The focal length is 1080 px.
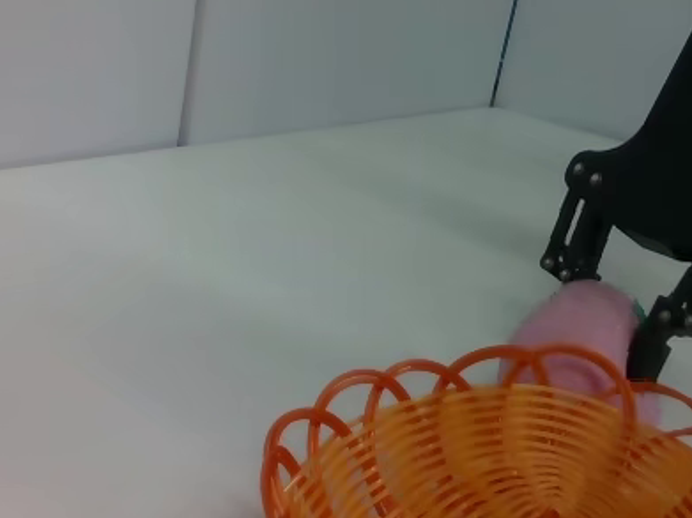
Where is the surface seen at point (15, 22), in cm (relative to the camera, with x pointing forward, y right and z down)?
(54.5, -16.6, -11.9)

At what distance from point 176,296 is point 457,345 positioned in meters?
0.123

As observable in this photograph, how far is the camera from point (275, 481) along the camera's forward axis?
0.929ft

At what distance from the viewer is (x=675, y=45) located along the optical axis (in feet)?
2.730

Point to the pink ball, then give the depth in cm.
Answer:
[576, 326], 40.1 cm

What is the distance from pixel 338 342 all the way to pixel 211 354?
57 mm

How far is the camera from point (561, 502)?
34.3 cm

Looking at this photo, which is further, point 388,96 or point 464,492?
point 388,96

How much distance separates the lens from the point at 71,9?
567mm

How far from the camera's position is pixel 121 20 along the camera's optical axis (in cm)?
59.4

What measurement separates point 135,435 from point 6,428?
40 mm

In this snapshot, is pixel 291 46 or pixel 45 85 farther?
pixel 291 46

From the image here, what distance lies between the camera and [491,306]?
510mm

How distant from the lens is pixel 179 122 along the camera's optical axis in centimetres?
66.0

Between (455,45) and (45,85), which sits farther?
(455,45)

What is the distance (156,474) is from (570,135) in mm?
616

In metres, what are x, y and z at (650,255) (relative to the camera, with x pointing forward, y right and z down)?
(0.623, 0.177, -0.002)

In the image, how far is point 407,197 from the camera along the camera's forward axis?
2.132 feet
